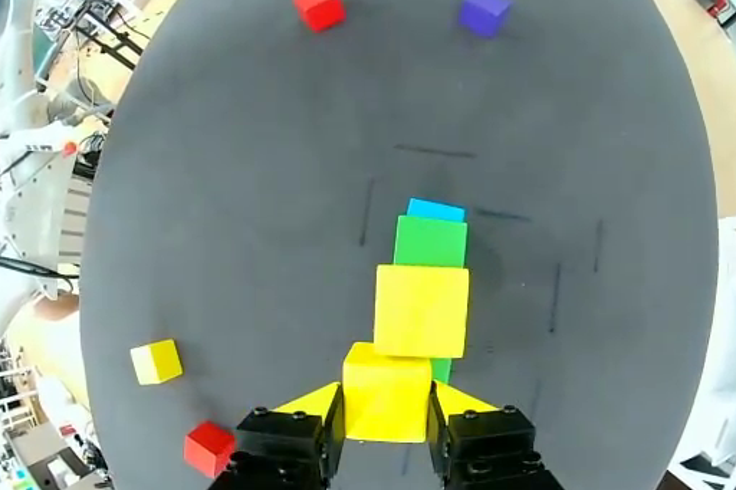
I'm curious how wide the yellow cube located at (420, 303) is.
3.0 centimeters
